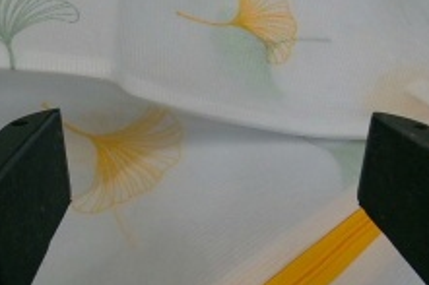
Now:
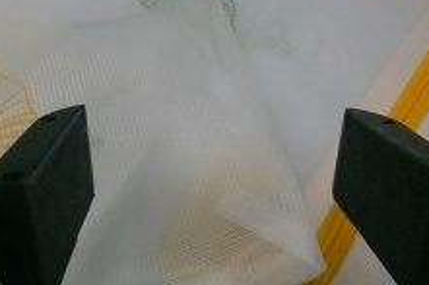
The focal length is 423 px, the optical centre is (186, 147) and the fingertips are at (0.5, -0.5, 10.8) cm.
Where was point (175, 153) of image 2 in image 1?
[378, 56]
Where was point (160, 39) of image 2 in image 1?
out of view
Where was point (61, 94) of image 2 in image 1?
[308, 11]
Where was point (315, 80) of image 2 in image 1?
out of view
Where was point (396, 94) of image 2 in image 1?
out of view
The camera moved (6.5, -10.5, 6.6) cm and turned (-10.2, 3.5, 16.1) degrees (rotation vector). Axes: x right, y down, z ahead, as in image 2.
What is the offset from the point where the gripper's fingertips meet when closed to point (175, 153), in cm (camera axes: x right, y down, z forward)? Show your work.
In image 1: (378, 56)
Lens distortion: small
Without the rotation = (378, 56) rotated by (10.2, -3.5, -16.1) degrees = (315, -72)
Parallax in y = -72 - 153 = -225 px
Pixels from centre = -72 - 147 = -219 px
Depth = (focal length × move down - pixels from centre × move ahead) / parallax = (423 × (-10.5) - (-219) × 6.6) / (-225) = (-4441.5 - (-1445.4)) / (-225) = -2996.1 / (-225) = 13.3 cm
Right of the camera = (x - centre x) × depth / focal length = (175 - 186) × 13.3 / 423 = -0.3 cm
Down from the camera = (y - centre y) × depth / focal length = (153 - 147) × 13.3 / 423 = 0.2 cm
From the fingertips = (right, down, depth) - fingertips = (-0.3, 0.2, 13.3) - (0.5, -0.5, 10.8) = (-0.8, 0.7, 2.5) cm
Between the fingers? no
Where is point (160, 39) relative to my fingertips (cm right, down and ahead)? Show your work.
In image 1: out of view, so can't triangulate
Depth by eye ≈ 15.0 cm
Right of the camera = (x - centre x) × depth / focal length = (160 - 186) × 15.0 / 423 = -0.9 cm
Down from the camera = (y - centre y) × depth / focal length = (39 - 147) × 15.0 / 423 = -3.8 cm
From the fingertips = (right, down, depth) - fingertips = (-0.9, -3.8, 15.0) - (0.5, -0.5, 10.8) = (-1.4, -3.3, 4.2) cm
Between the fingers? no
